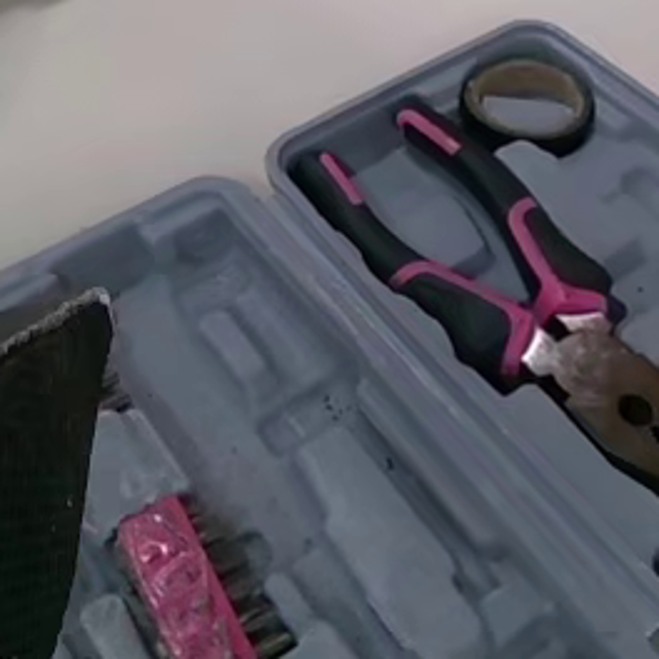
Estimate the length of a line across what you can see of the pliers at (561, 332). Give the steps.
Physical size ≈ 4.3 cm
Endpoints: (502, 392), (610, 284)
Size in the image = √((610 − 502)² + (392 − 284)²) = 153 px
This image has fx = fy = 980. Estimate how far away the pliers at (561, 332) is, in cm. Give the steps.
Distance from the camera = focal length × physical size ÷ size in the image = 980 × 4.3 ÷ 153 = 27.5 cm
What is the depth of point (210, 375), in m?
0.272
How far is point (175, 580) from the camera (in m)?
0.222
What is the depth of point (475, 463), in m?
0.242
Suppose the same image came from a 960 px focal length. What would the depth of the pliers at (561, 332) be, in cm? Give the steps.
Distance from the camera = focal length × physical size ÷ size in the image = 960 × 4.3 ÷ 153 = 27.0 cm
